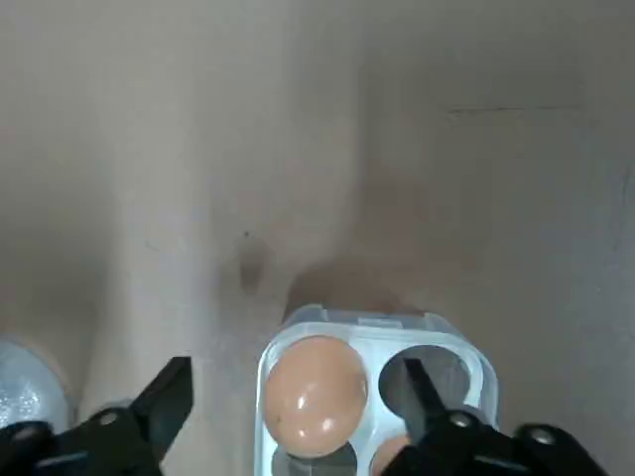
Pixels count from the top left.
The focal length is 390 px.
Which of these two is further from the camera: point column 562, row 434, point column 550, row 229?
My answer is point column 550, row 229.
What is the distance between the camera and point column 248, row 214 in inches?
Estimated at 7.7in.
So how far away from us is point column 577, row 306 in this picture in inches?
Around 7.6in.
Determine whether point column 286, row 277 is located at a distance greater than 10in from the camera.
No
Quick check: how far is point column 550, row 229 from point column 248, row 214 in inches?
They're about 5.9in apart.
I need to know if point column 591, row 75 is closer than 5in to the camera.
No
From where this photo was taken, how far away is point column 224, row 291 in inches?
The camera is 7.9in from point column 224, row 291.
